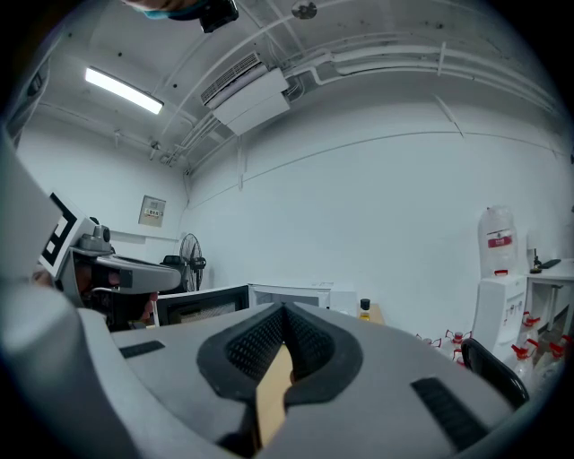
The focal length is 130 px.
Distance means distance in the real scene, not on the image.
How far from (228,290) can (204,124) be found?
2.276 meters

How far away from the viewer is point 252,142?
1.704 meters

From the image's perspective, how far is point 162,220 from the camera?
1945 mm

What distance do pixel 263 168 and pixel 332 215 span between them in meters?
0.989

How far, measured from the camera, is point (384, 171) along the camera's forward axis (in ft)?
2.953

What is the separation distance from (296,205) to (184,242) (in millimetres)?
1521

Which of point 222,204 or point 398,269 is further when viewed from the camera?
point 222,204

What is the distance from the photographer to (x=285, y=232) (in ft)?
4.012

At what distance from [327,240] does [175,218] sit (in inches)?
105.93

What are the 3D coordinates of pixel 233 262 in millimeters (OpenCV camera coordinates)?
(-615, 353, 1481)

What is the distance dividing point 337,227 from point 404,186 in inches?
24.69

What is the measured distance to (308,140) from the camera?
50.49 inches

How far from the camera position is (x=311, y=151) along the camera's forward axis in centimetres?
124.0

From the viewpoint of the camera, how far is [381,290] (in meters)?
0.796

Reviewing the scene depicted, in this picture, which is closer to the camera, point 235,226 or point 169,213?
point 235,226

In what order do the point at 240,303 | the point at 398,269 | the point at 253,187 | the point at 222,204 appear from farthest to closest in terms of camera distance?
1. the point at 222,204
2. the point at 253,187
3. the point at 398,269
4. the point at 240,303

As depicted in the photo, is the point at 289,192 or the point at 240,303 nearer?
the point at 240,303

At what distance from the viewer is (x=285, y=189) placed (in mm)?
1300

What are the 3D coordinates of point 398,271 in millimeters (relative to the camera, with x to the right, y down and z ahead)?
(772, 274, 764)

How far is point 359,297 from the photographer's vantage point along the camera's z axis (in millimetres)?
862

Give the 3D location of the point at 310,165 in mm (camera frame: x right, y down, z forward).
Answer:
(228, -639, 1219)

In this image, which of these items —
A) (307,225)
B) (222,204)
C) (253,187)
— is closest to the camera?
(307,225)

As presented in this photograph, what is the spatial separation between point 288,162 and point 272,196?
0.408 m
